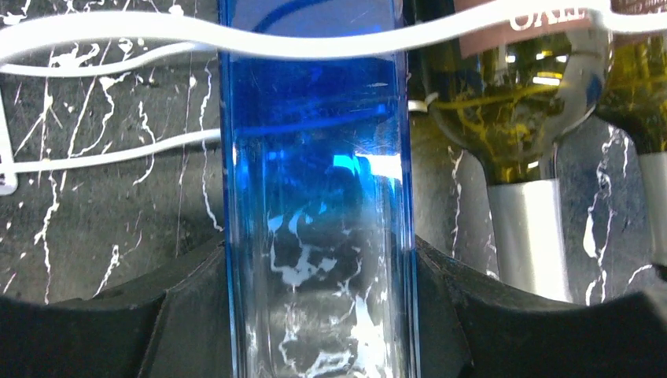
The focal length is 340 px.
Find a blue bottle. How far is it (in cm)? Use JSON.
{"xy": [318, 197], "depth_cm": 10.3}
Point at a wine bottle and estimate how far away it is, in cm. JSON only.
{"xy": [515, 76], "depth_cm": 12.8}
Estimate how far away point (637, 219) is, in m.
0.22
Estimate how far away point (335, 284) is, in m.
0.10
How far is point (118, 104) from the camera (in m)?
0.16
